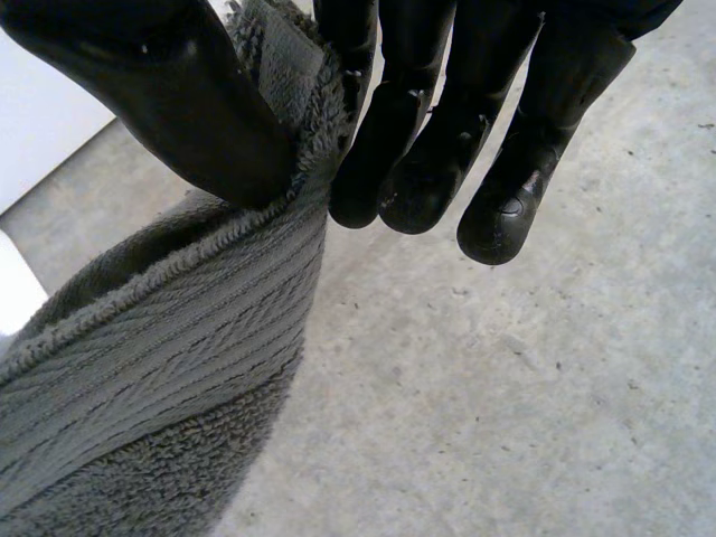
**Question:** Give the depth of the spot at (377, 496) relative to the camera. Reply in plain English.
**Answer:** The distance from the camera to the spot at (377, 496) is 0.678 metres.

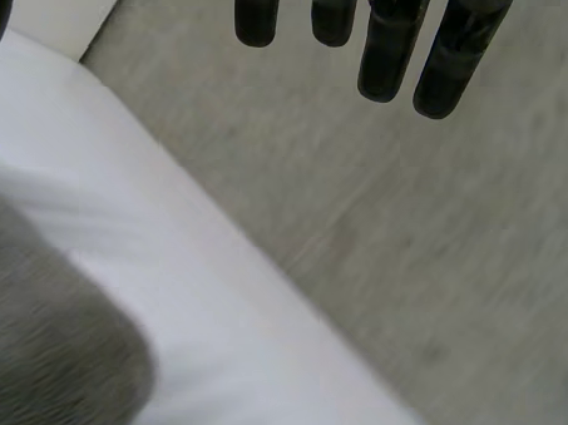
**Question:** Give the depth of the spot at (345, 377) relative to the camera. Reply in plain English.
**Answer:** The distance from the camera to the spot at (345, 377) is 0.618 metres.

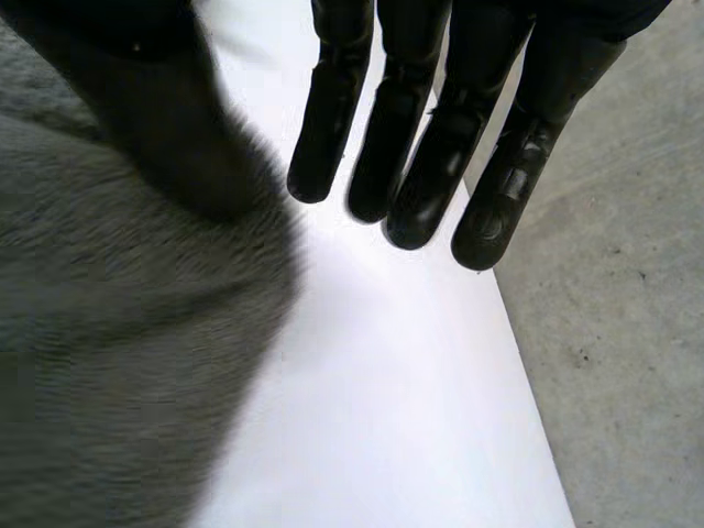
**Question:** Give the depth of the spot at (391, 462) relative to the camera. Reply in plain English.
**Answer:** The distance from the camera to the spot at (391, 462) is 0.341 metres.

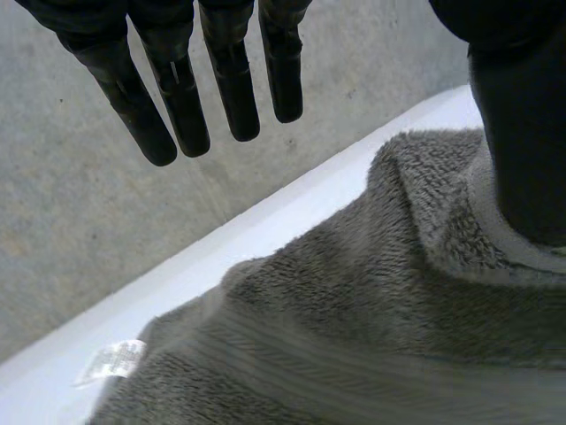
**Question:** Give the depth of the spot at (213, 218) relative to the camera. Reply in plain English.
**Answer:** The distance from the camera to the spot at (213, 218) is 0.677 metres.

